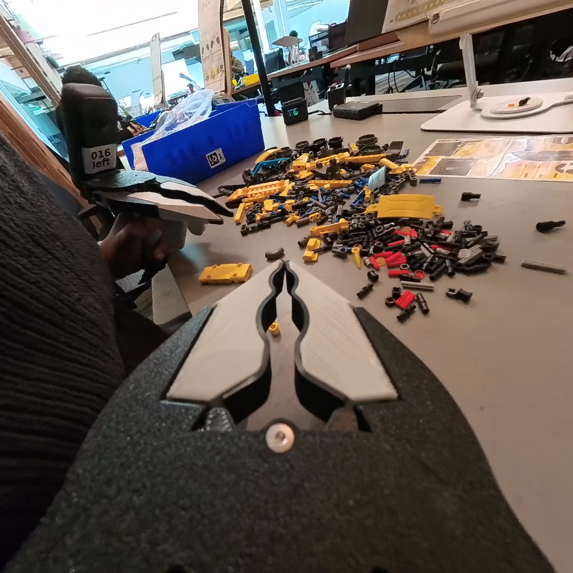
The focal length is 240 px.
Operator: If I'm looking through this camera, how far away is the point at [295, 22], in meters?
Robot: 4.955 m.
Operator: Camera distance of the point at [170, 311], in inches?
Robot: 38.3 in.
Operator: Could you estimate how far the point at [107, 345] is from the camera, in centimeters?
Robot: 15.3 cm.
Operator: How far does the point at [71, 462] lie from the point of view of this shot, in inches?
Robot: 4.1 in.
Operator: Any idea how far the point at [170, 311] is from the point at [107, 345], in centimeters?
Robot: 89.6 cm.
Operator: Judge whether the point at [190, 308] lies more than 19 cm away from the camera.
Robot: Yep.
